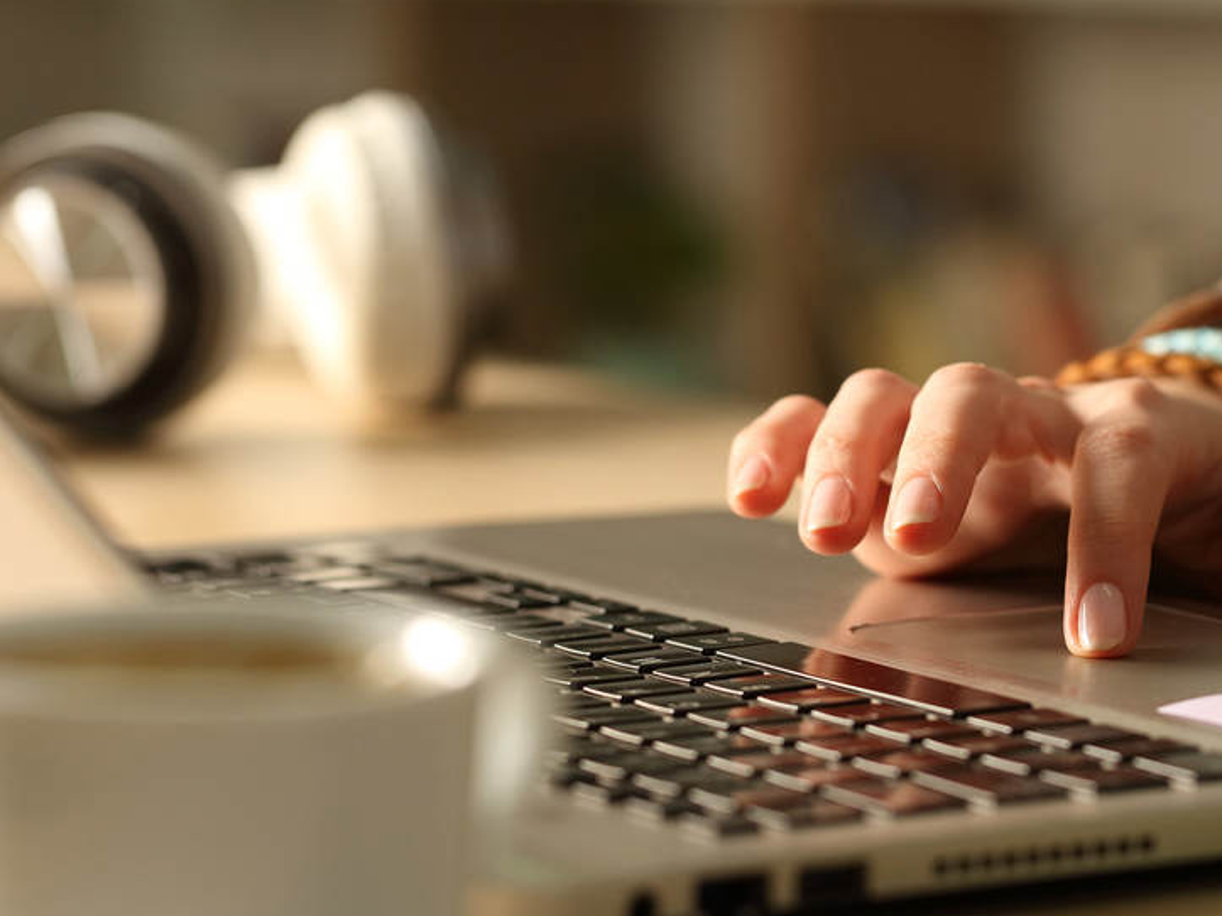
[request] Checking: how far is the white over-ear headphones from my camera right now? (in cm) A rough figure will do. Just the number.
[reply] 117
